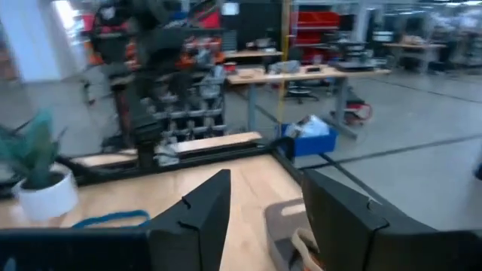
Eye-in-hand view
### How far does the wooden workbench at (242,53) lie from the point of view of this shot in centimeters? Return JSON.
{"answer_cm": 458.3}

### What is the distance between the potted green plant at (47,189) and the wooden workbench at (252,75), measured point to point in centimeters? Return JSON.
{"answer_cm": 223.0}

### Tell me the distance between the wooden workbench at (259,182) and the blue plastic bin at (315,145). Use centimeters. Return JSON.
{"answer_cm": 198.2}

